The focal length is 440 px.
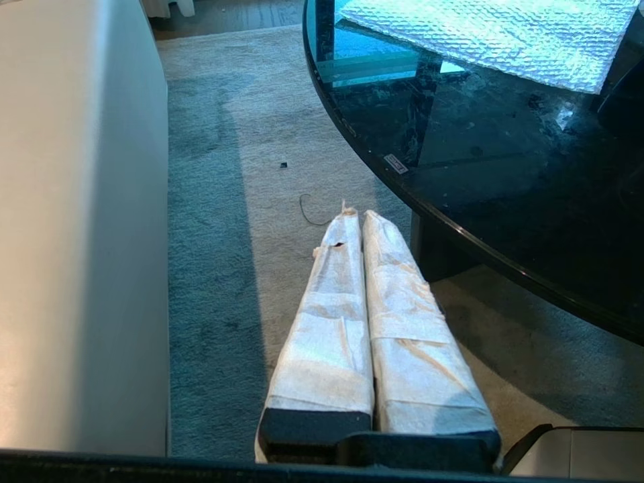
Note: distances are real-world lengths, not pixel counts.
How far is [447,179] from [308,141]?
69.8cm

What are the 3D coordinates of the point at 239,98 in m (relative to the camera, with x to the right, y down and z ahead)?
(-0.215, -0.372, 1.135)

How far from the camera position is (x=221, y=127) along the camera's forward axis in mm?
1077

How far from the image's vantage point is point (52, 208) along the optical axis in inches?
14.91

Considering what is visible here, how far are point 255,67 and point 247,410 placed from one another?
922mm

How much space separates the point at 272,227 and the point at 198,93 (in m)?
0.499

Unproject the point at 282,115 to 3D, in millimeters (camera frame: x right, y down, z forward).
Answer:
(-101, -319, 1098)

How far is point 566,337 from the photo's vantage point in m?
0.761

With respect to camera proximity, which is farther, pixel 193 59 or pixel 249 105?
pixel 193 59

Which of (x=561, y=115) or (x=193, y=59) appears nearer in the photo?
(x=561, y=115)

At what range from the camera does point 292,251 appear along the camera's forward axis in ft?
2.836

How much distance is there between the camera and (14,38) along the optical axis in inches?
19.77

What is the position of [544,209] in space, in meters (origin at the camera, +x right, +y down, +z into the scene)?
(0.187, -0.027, 0.365)

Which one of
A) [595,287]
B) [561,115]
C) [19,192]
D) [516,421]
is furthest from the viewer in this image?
[516,421]

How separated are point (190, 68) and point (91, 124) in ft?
2.834

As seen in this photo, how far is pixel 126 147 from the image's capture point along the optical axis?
1.715 feet

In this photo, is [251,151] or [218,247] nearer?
[218,247]

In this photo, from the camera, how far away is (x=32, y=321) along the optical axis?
32.4 cm

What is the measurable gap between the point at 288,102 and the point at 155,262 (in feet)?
2.310

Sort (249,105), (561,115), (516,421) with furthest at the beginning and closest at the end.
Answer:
1. (249,105)
2. (516,421)
3. (561,115)

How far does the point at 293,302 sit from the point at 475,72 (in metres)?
0.493

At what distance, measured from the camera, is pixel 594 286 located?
324mm

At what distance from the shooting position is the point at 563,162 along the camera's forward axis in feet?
1.298
